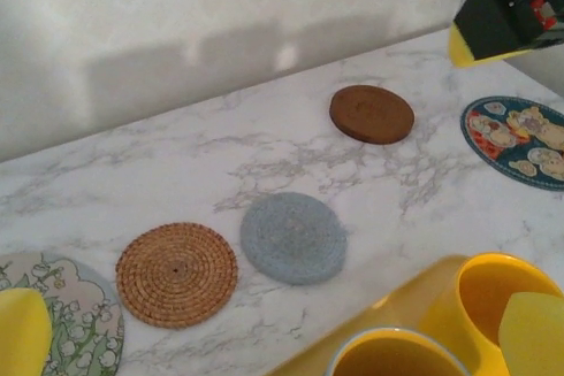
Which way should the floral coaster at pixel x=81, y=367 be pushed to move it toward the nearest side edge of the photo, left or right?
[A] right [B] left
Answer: [B] left
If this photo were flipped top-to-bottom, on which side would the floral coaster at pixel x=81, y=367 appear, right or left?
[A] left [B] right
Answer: [A] left
